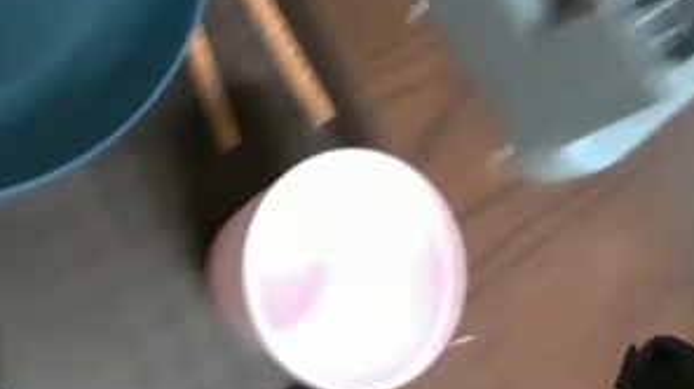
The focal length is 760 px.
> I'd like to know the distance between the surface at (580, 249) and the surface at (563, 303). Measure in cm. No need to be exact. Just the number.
3
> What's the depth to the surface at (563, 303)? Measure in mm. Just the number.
391
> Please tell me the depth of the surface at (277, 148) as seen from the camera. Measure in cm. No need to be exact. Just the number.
33
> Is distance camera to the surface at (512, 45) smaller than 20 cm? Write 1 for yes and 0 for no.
0
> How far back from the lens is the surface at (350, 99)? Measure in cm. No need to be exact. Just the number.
35
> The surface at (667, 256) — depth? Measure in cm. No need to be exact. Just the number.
42
